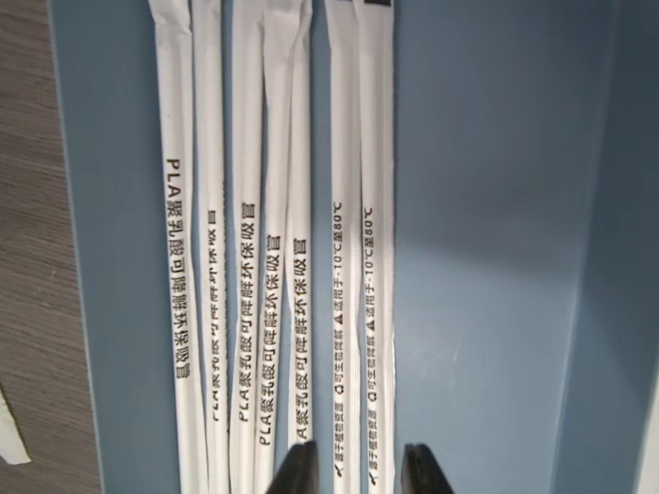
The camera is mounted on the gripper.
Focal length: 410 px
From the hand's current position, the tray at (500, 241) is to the right.
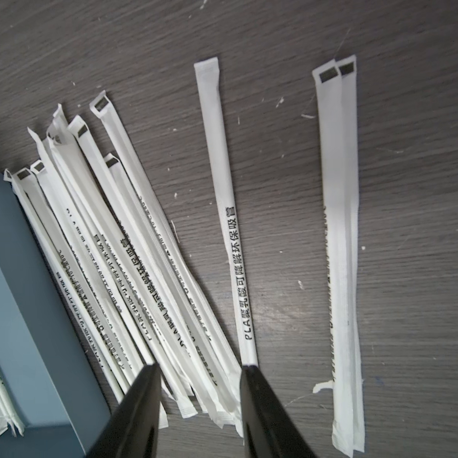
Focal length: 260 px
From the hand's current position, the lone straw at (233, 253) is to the right.
